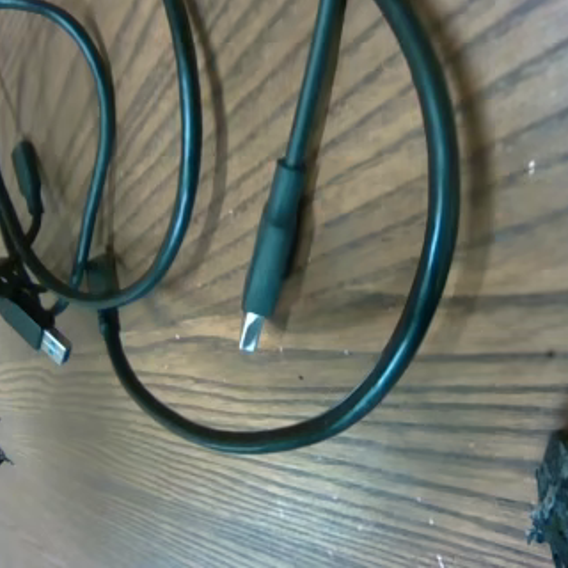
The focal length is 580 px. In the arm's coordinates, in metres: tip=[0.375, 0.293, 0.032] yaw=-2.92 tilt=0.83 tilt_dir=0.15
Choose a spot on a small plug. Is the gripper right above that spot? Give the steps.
Small plug: pixel (281, 210)
Spot straight below the gripper: (360, 395)
Offset right in the image ≈ -0.033 m
Offset up in the image ≈ 0.027 m
Image right, in the arm's axes = (cos(yaw), sin(yaw)) = (cos(-2.92), sin(-2.92)) = (-0.976, -0.220)
Image up, in the arm's axes = (-sin(yaw), cos(yaw)) = (0.220, -0.976)
Move = offset right · image right + offset up · image up = -0.033 · (-0.976, -0.220) + 0.027 · (0.220, -0.976) = (0.038, -0.019) m
Goal = tip + move = (0.375, 0.293) + (0.038, -0.019) = (0.413, 0.274) m
Length of the move = √(0.038² + (-0.019)²) = 0.042 m
Lined up (within 0.02 m)? 0.042 ≥ 0.02, so no
